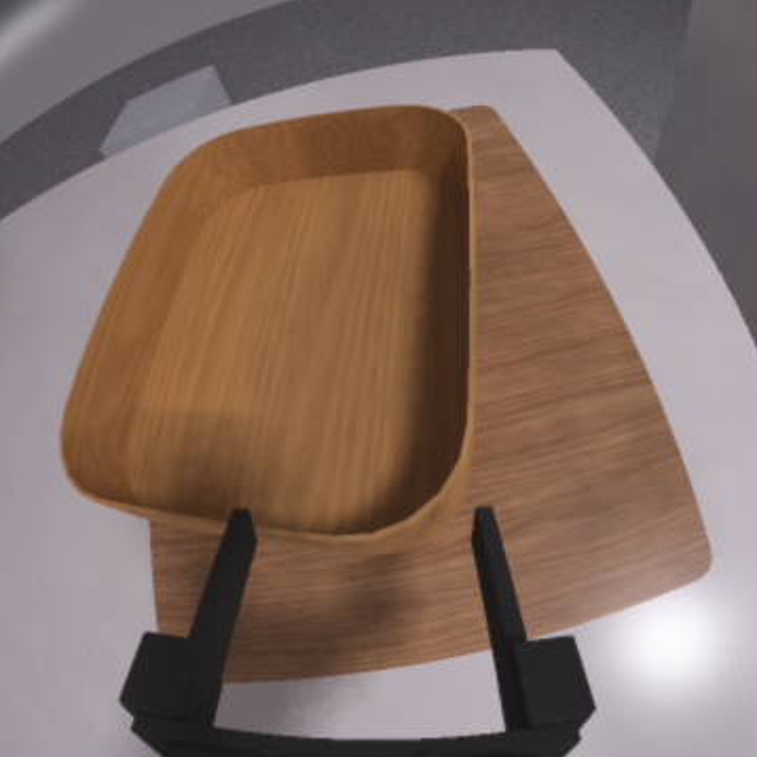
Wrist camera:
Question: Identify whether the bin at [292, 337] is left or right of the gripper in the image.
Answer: left

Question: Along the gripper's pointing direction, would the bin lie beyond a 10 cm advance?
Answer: Yep.

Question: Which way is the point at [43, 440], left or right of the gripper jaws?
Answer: left

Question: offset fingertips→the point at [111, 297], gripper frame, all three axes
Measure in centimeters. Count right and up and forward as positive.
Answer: -17.6, 5.0, 14.9

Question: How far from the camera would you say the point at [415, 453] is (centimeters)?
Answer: 25.2

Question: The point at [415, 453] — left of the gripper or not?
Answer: Nope.

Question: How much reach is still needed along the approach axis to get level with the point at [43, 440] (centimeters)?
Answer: 14.1

